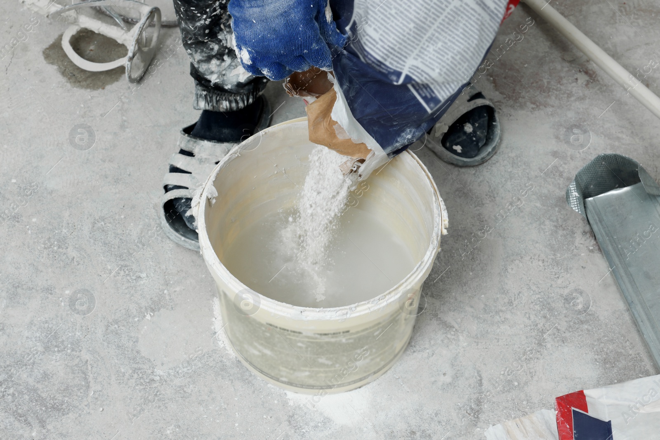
* **camera-to-stream of white powder at column 317, row 213 distance:** 133cm
* **the bucket rim at column 320, row 311 width, estimated:** 28cm
* **Euclidean the stream of white powder at column 317, row 213–the bucket rim at column 320, row 311:** 28cm
